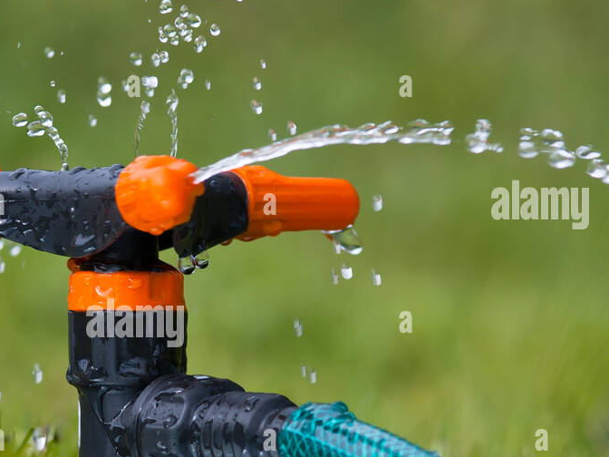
[request] Camera-to-sprinkler arm range? Measure in cm. Return JSON.
[reply] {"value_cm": 51.5}
[request] Estimate the distance between the camera and the hose connector. Measure in cm. Return JSON.
[reply] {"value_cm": 50.1}
[request] How far is the sprinkler arm at [107, 205] away from the hose connector at [206, 438]? Measure in cm. Return JSON.
[reply] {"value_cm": 6.7}
[request] Along the viewing direction, how far away is the spot at pixel [62, 232]? Measure in cm. Return JSON.
[reply] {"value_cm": 52.6}
